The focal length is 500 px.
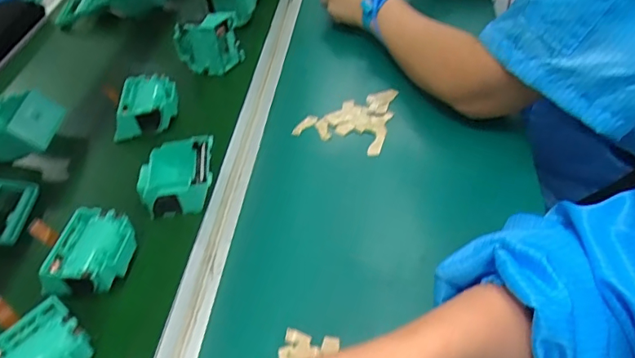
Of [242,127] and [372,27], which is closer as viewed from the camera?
[242,127]

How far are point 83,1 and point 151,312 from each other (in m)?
0.619

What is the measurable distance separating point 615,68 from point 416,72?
0.213 meters

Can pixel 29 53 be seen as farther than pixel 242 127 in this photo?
Yes

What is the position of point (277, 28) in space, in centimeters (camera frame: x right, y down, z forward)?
(-6.0, -22.5, 74.2)

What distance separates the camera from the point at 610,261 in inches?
13.30

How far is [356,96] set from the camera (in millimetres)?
692

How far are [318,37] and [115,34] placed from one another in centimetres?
36.9

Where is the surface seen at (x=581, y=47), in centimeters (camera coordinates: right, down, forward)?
(23.7, -11.8, 44.6)

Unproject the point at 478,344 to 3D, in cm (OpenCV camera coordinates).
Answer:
(10.1, 10.3, 31.1)

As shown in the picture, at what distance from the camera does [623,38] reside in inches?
16.74

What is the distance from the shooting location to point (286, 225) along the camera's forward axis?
1.774 ft

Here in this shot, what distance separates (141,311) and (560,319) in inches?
13.60

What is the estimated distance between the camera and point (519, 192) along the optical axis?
1.853 ft

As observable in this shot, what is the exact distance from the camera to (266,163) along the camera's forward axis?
1.800 feet

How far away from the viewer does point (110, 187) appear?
0.561 metres

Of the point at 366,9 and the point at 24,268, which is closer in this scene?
the point at 24,268

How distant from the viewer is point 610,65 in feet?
1.433

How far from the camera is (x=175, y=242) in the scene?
500 millimetres

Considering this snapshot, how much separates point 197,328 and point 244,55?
1.333ft

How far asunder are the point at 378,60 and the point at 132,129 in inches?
12.73

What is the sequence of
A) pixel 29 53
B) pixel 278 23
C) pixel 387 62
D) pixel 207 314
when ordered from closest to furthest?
pixel 207 314 < pixel 387 62 < pixel 278 23 < pixel 29 53

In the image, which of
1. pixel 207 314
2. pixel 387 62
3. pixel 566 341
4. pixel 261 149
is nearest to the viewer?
pixel 566 341
